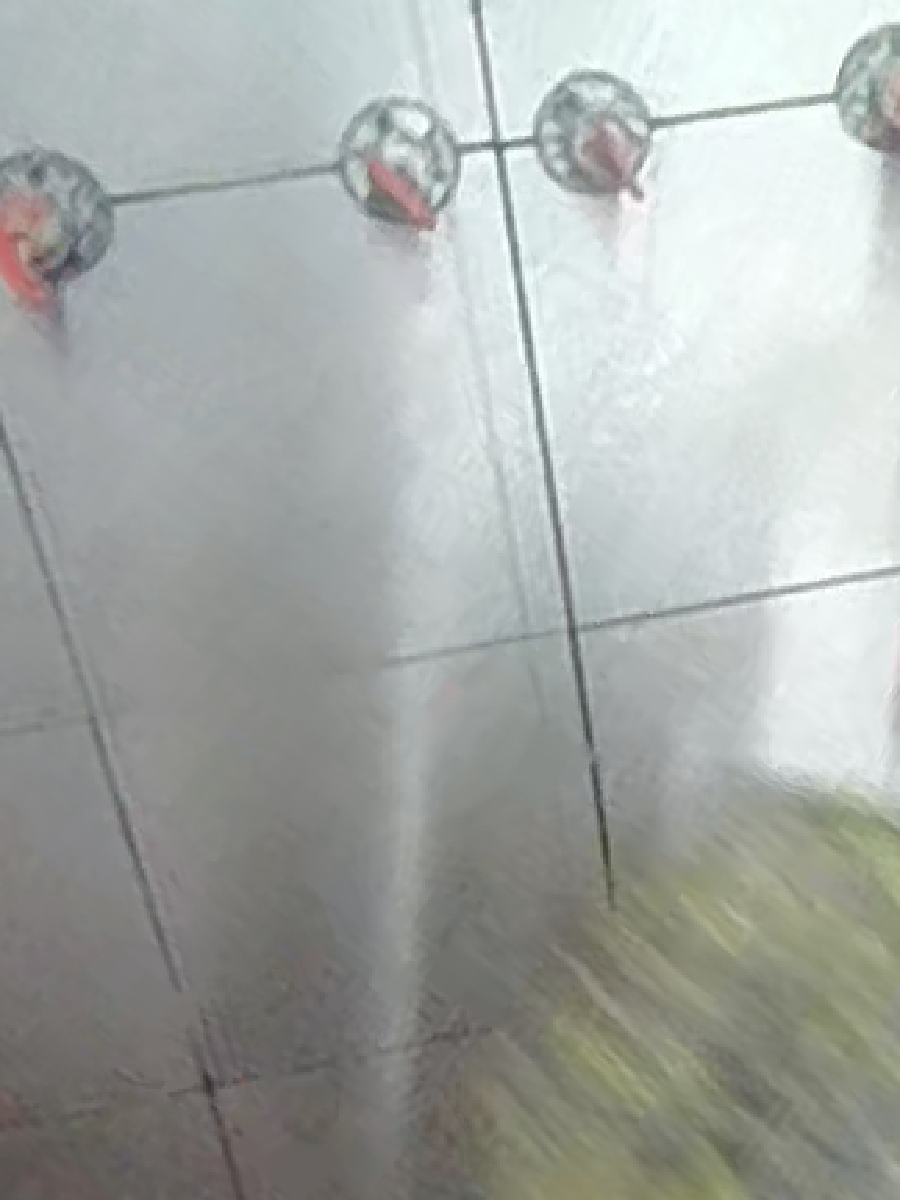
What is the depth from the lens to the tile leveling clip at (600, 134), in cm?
40.8
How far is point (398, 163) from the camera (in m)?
0.390
